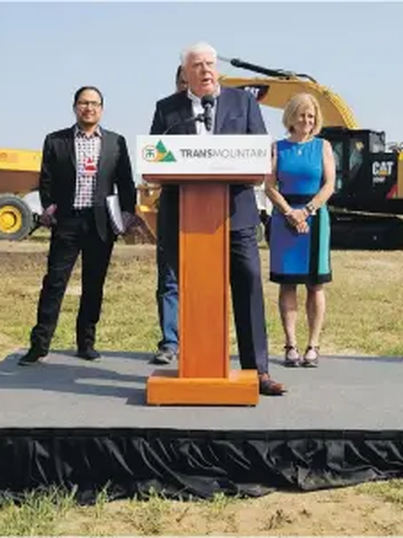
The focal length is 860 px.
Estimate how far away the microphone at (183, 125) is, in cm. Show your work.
Edges: (164, 133), (207, 121)
True size across the line of sight ≈ 21.2 cm
Size in pixels = √((207 - 164)² + (133 - 121)²) = 45 px
Depth = focal length · true size / size in pixels = 860 · 21.2 / 45 = 405.2 cm
